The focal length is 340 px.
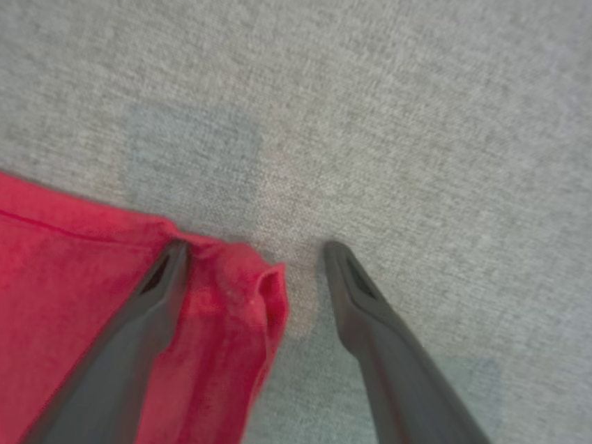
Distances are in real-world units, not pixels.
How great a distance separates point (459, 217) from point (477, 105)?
0.034 meters

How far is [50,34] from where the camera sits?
0.275ft

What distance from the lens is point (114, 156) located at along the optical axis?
0.094m

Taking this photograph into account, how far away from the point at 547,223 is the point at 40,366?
0.165 metres

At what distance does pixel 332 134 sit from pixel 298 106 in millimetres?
13

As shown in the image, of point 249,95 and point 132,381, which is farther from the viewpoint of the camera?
point 249,95

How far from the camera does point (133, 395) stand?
0.208 ft

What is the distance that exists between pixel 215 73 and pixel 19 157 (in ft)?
0.208

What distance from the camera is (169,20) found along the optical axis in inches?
3.50

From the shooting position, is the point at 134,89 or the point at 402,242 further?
the point at 402,242

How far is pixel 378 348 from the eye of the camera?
0.245ft

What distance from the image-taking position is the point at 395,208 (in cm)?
11.0

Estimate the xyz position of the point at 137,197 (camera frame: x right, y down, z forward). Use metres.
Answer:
(-0.047, -0.007, 0.097)

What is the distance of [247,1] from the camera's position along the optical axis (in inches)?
3.60

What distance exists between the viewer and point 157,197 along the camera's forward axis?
9.8 centimetres

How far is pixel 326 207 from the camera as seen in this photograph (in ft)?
0.351

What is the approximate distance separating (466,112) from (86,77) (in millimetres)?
111

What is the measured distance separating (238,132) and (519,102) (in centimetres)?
8.4

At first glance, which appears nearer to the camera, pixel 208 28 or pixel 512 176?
pixel 208 28

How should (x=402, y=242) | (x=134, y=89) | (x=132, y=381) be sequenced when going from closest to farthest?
(x=132, y=381), (x=134, y=89), (x=402, y=242)

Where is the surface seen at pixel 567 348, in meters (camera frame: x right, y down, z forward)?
(0.091, 0.042, 0.126)

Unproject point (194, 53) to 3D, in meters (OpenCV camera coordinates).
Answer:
(-0.028, -0.047, 0.092)

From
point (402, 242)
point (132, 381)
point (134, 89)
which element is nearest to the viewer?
point (132, 381)
